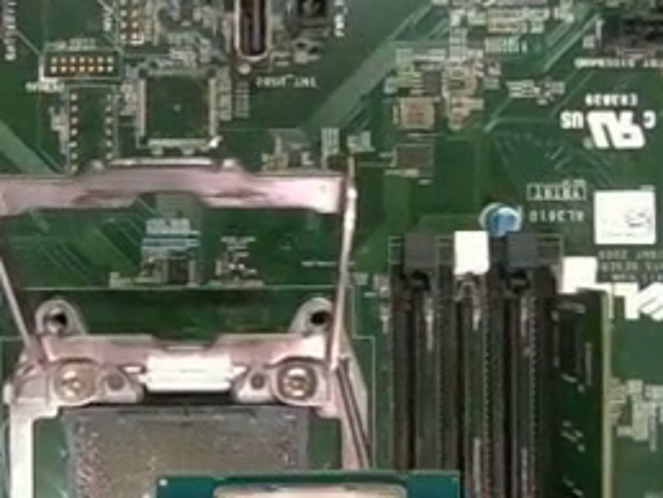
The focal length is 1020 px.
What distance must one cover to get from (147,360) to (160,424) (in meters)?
0.01

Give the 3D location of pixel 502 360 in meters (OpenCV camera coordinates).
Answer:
(0.036, 0.024, 0.222)

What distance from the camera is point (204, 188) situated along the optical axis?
0.716 ft

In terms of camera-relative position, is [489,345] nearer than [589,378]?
No

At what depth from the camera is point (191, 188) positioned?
21.8cm

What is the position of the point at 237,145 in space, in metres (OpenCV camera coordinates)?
(-0.021, -0.023, 0.220)

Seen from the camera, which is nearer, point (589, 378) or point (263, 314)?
point (589, 378)

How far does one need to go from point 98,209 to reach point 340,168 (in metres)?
0.05

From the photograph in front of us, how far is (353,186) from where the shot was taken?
223 mm

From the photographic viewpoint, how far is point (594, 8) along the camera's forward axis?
0.23 meters

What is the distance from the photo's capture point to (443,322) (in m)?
0.22

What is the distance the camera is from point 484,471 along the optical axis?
0.22m

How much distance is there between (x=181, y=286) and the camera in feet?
0.72

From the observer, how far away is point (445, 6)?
0.22 m

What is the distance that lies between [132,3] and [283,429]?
9.8 centimetres

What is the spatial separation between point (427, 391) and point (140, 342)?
6.2cm

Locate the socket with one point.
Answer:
(178, 471)
